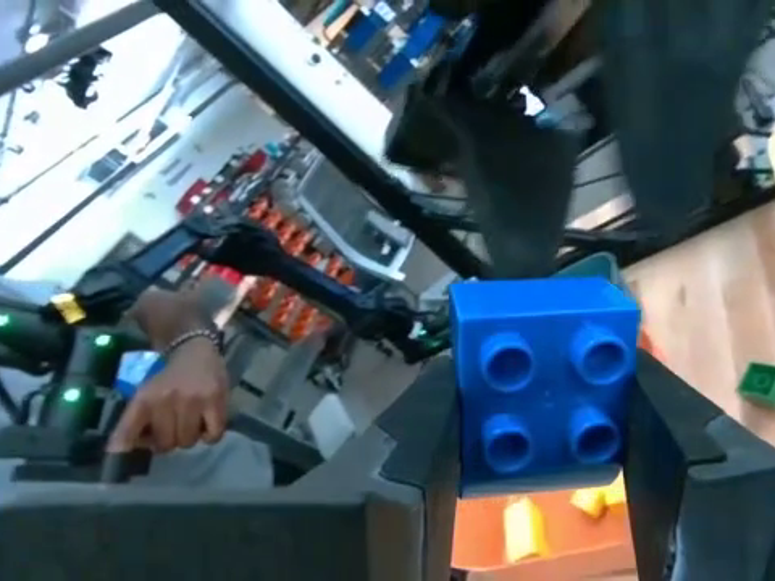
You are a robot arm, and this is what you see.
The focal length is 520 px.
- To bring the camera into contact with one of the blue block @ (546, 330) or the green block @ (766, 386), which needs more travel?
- the green block
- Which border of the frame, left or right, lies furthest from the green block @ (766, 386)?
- left
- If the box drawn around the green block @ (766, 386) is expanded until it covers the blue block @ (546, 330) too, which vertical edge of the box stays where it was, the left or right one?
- right
